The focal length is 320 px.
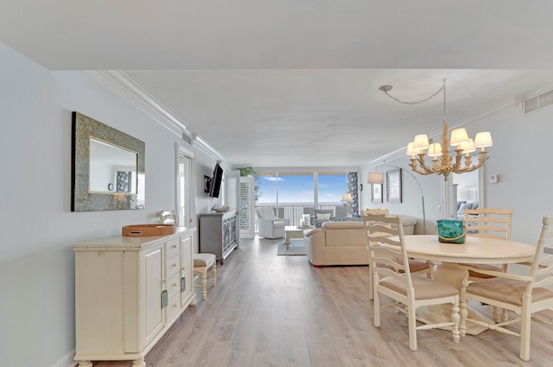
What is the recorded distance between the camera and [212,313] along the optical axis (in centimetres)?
326

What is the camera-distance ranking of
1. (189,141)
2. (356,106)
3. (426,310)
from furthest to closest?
(189,141) → (356,106) → (426,310)

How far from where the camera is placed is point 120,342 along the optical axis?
2.19 m

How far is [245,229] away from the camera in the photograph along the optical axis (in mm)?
9597

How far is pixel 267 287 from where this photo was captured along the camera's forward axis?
13.7 feet

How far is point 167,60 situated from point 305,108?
224 centimetres

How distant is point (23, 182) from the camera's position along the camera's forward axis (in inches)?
73.7

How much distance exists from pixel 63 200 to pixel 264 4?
1.85 meters

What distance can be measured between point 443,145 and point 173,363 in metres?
3.21

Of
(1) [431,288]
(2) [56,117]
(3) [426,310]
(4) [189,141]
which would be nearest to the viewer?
(2) [56,117]

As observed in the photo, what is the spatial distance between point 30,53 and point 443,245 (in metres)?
3.39

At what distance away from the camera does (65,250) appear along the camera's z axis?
2.22 m

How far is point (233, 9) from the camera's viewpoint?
1.51m

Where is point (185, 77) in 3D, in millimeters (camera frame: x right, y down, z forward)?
(-833, -979, 2941)

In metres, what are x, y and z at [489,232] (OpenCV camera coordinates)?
(2.99, 0.69, 4.47)

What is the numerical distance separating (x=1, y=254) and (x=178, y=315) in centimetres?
159

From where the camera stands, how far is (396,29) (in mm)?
1690

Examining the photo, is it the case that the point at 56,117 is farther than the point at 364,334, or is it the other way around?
the point at 364,334

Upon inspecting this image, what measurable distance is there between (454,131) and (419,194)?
3.86 metres

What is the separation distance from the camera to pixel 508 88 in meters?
3.38

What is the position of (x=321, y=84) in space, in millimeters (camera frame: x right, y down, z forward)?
(450, -983, 3171)

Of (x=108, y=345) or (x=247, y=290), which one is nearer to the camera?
(x=108, y=345)

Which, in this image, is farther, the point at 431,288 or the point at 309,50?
the point at 431,288
